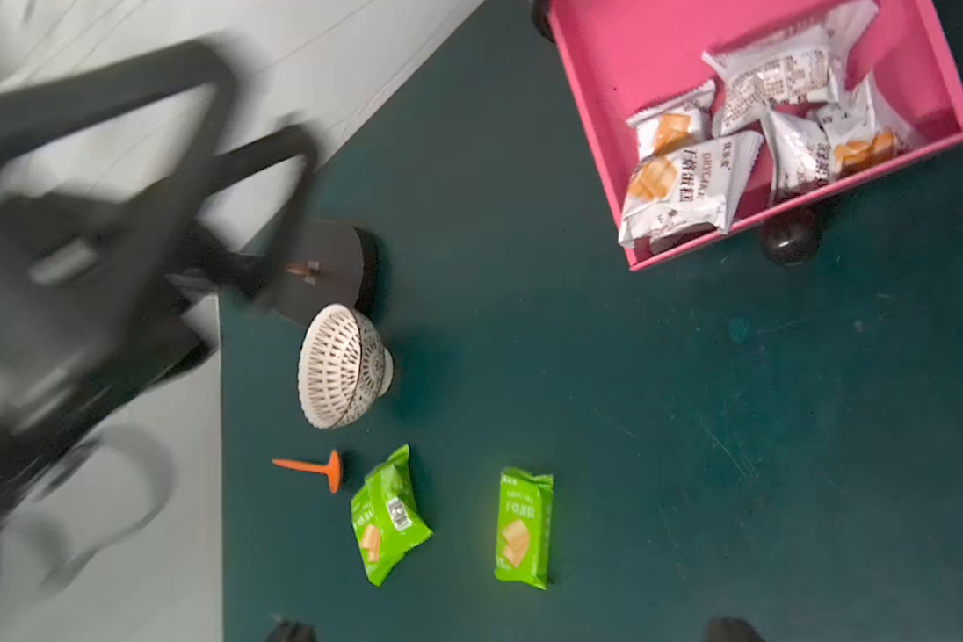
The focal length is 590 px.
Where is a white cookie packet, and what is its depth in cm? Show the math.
Location: (685, 190)
Edges: (684, 148), (696, 226)
Span in the image = √((696 − 684)² + (226 − 148)²) = 79 px
Real span ≈ 4.0 cm
Depth = focal length × real span ÷ span in the image = 590 × 4.0 ÷ 79 = 29.9 cm
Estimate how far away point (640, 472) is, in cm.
38.7
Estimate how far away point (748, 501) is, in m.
0.340
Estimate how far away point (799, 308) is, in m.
0.339
